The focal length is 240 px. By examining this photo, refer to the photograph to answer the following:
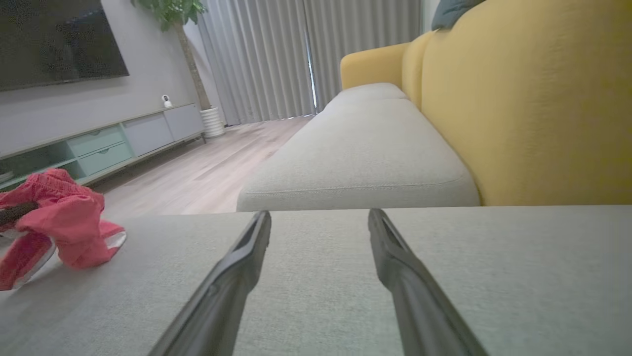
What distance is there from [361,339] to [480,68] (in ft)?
1.912

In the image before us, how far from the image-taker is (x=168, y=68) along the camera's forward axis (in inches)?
113.67

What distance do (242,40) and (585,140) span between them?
396.7cm

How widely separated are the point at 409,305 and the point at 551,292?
0.654 feet

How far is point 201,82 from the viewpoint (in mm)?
3156

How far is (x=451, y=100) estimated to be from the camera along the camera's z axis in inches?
28.25

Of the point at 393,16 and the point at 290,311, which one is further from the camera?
the point at 393,16

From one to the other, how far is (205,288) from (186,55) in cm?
367.3

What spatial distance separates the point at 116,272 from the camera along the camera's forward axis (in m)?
0.310

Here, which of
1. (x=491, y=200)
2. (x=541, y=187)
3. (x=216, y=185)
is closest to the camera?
(x=541, y=187)

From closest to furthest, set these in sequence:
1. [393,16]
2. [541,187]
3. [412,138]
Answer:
1. [541,187]
2. [412,138]
3. [393,16]

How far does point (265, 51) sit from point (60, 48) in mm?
2221

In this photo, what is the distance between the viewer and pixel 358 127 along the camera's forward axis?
817 millimetres

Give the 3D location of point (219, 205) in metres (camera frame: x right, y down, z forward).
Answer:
(-0.528, 0.043, 1.333)

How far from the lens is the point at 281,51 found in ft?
10.885

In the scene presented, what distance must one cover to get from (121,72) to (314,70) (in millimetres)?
2212

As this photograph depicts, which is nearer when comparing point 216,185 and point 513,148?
point 513,148

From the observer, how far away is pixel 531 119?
1.173 ft

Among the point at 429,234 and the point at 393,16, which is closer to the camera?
the point at 429,234

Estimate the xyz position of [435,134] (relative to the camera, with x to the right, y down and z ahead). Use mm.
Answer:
(354, -190, 721)

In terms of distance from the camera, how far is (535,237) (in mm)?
242

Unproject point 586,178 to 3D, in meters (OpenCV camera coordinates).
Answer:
(0.401, -0.029, 0.342)

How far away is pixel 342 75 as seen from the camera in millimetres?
2526
